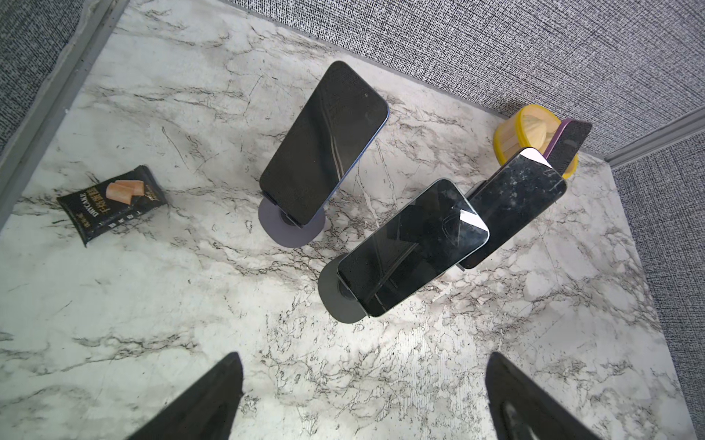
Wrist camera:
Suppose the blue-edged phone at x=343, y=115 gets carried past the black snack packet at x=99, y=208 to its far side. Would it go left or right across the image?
left
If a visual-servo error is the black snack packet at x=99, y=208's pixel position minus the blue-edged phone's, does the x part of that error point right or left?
left
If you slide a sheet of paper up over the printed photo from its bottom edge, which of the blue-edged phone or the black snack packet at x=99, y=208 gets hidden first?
the black snack packet
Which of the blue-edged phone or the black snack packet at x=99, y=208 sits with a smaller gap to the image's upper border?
the blue-edged phone
